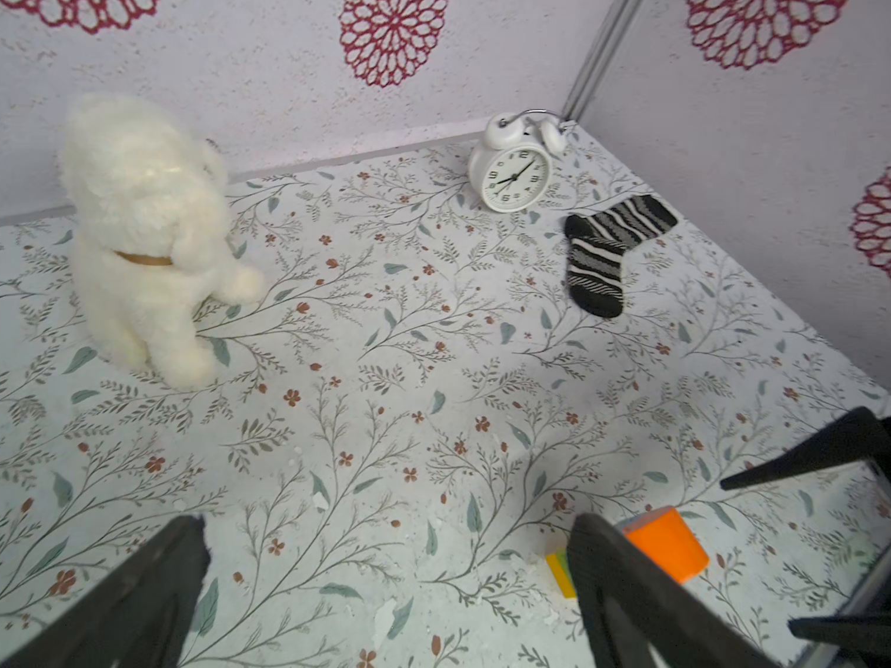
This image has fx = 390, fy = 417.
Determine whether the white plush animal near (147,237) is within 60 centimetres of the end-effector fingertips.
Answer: Yes.
